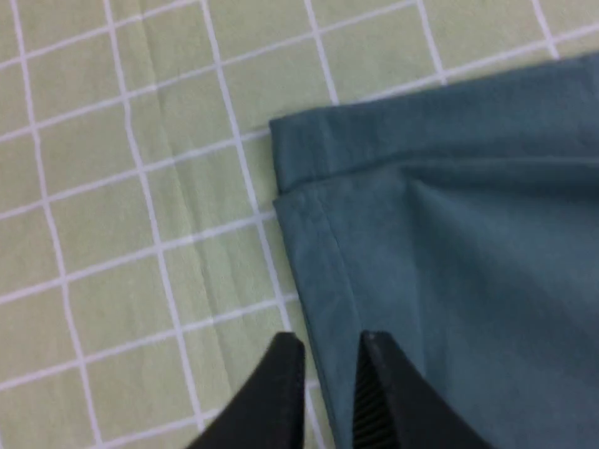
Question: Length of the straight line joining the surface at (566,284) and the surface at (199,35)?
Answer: Estimated: 20.1 cm.

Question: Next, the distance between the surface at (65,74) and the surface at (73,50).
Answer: Around 1.3 cm, point to point.

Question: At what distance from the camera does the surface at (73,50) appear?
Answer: Roughly 29.0 cm from the viewpoint.

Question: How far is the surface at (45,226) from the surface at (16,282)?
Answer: That's roughly 2.9 cm.

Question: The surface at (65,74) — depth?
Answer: Looks like 28.8 cm.

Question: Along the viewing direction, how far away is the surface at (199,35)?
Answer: 27.8 cm or so.

